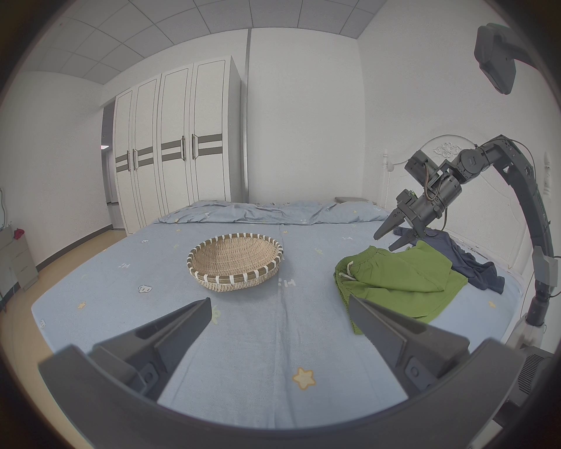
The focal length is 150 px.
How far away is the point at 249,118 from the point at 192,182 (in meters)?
1.03

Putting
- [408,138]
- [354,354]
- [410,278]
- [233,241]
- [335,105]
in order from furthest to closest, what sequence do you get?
[335,105] > [408,138] > [233,241] > [410,278] > [354,354]

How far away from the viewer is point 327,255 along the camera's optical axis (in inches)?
21.30

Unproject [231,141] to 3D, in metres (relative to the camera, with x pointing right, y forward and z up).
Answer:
(-0.472, 1.339, 0.814)

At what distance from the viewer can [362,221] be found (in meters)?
0.92

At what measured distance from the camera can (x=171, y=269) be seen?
0.43 m

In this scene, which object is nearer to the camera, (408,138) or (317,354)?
(317,354)

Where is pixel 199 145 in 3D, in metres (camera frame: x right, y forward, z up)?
(-0.746, 1.203, 0.737)

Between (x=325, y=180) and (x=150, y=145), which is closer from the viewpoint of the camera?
(x=150, y=145)

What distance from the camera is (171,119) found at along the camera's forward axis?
109.1cm

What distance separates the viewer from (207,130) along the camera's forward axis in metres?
1.17

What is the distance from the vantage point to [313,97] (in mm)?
1513

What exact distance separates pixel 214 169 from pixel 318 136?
128.8 centimetres

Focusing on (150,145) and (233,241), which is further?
(150,145)

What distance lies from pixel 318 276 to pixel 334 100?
2115 mm

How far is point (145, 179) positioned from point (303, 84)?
213.3 centimetres

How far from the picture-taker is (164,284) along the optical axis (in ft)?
1.18

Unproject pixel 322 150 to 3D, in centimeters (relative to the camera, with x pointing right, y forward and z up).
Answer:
(52.9, 174.0, 93.3)

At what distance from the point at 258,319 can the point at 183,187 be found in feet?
4.88

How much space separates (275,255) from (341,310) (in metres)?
0.23

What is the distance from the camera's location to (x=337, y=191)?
6.233ft

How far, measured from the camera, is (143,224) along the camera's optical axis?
4.657 ft

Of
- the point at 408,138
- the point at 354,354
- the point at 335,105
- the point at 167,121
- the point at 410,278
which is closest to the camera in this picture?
the point at 354,354
